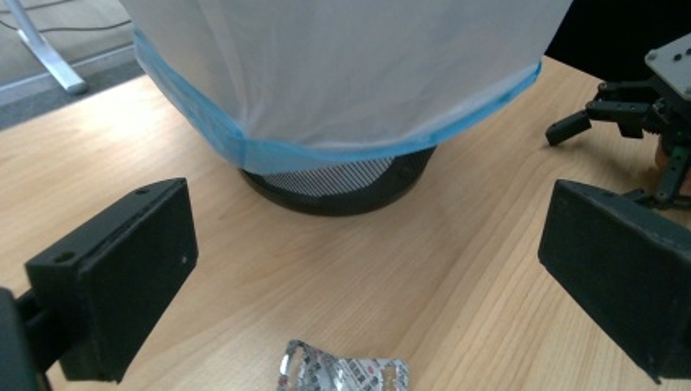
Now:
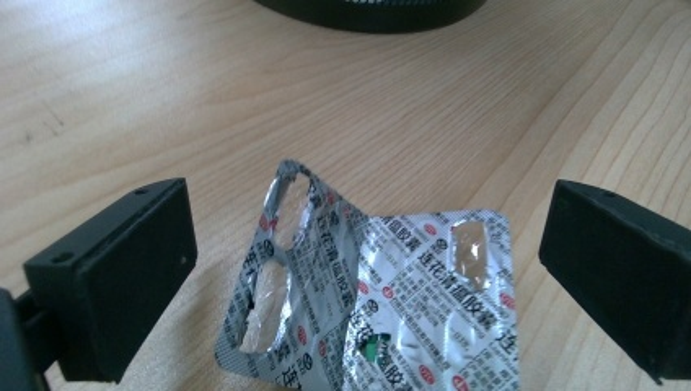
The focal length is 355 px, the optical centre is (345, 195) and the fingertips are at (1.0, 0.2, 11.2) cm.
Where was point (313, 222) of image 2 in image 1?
[306, 373]
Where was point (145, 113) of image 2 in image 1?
[206, 294]
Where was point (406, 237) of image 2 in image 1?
[358, 373]
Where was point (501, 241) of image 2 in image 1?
[403, 381]
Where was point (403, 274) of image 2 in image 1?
out of view
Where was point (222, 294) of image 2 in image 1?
out of view
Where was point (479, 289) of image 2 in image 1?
out of view
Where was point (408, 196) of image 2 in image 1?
[363, 340]
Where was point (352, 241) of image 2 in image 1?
[328, 377]
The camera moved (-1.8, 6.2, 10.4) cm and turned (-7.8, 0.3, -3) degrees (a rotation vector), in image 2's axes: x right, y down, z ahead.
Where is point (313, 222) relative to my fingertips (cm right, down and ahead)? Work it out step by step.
In image 1: (306, 373)
Lens distortion: small
With the camera's turn undone = (306, 373) rotated by (7.8, -0.3, 3) degrees = (299, 314)
Disparity in y = 314 - 222 = 92 px
Pixels from centre = 314 - 195 = 119 px
Depth = (focal length * move down - pixels from centre * move ahead) / disparity = (355 * 6.2 - 119 * 10.4) / 92 = (2201 - 1237.6) / 92 = 963.4 / 92 = 10.5 cm
Right of the camera = (x - centre x) * depth / focal length = (313 - 345) * 10.5 / 355 = -0.9 cm
Down from the camera = (y - centre y) * depth / focal length = (222 - 195) * 10.5 / 355 = 0.8 cm
From the fingertips = (right, down, depth) - fingertips = (-0.9, 0.8, 10.5) - (1.0, 0.2, 11.2) = (-1.9, 0.6, -0.7) cm
Would the fingertips close on that exact spot? yes
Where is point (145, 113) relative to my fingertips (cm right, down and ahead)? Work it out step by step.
In image 1: (206, 294)
Lens distortion: small
With the camera's turn undone = (206, 294) rotated by (7.8, -0.3, 3) degrees = (204, 236)
Disparity in y = 236 - 113 = 123 px
Pixels from centre = 236 - 195 = 41 px
Depth = (focal length * move down - pixels from centre * move ahead) / disparity = (355 * 6.2 - 41 * 10.4) / 123 = (2201 - 426.4) / 123 = 1774.6 / 123 = 14.4 cm
Right of the camera = (x - centre x) * depth / focal length = (145 - 345) * 14.4 / 355 = -8.1 cm
Down from the camera = (y - centre y) * depth / focal length = (113 - 195) * 14.4 / 355 = -3.3 cm
From the fingertips = (right, down, depth) - fingertips = (-8.1, -3.3, 14.4) - (1.0, 0.2, 11.2) = (-9.1, -3.5, 3.2) cm
Would the fingertips close on that exact spot? no
